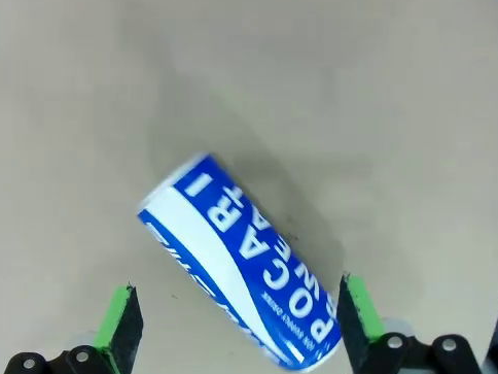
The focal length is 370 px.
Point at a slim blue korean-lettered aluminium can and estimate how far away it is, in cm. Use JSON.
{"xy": [199, 213], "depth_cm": 17.2}
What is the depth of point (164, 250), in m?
0.229
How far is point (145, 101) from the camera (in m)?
0.216
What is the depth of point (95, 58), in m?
0.213
